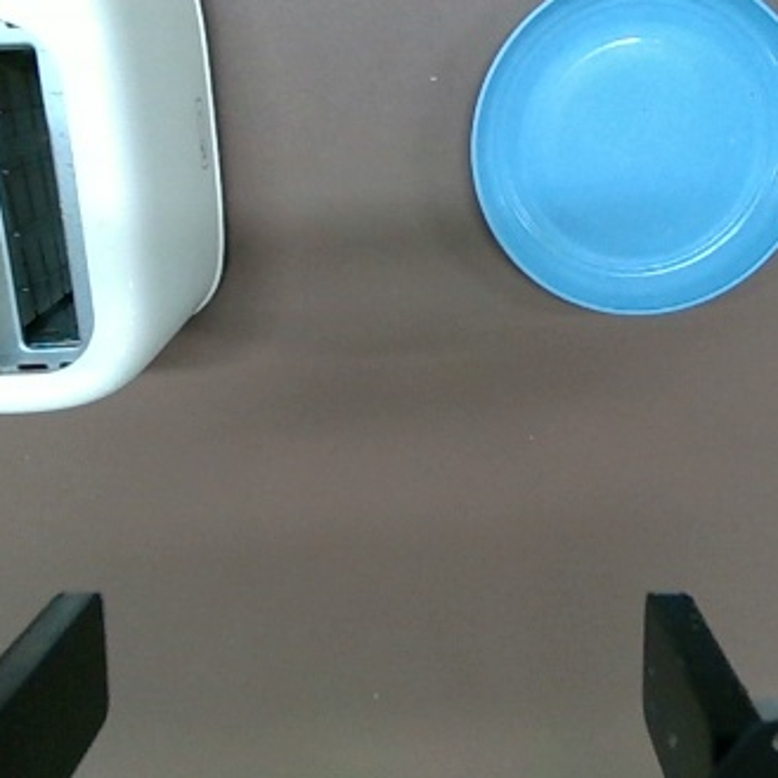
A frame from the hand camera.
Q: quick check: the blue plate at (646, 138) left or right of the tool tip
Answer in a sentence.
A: To reach the blue plate at (646, 138), the hand has to go right.
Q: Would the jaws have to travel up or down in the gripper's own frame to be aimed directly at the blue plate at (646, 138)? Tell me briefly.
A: Go up.
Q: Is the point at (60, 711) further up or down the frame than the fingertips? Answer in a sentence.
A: The point at (60, 711) is further down in the frame.
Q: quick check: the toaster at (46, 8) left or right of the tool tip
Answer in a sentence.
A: To reach the toaster at (46, 8), the hand has to go left.
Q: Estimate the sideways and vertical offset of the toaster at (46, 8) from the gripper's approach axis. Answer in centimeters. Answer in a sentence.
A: It's 14.5 centimeters to the left and 14.7 centimeters up in the gripper's frame.
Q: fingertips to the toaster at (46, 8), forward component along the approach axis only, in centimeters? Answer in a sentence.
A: The gripper's remaining advance to be level with the toaster at (46, 8) is 21.2 centimeters.
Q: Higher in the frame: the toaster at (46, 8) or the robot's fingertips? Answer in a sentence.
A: In the frame, the toaster at (46, 8) appears higher than the robot's fingertips.
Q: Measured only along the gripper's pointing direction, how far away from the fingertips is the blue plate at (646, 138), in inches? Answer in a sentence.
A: Measured along the approach axis, the fingertips are short of the blue plate at (646, 138) by 15.0 inches.
